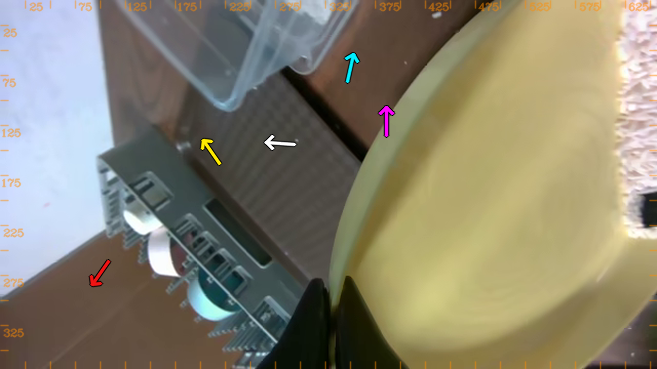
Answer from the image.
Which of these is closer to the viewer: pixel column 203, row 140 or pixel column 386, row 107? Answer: pixel column 386, row 107
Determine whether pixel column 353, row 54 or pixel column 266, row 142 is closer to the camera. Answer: pixel column 353, row 54
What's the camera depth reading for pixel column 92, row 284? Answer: 100.5 cm
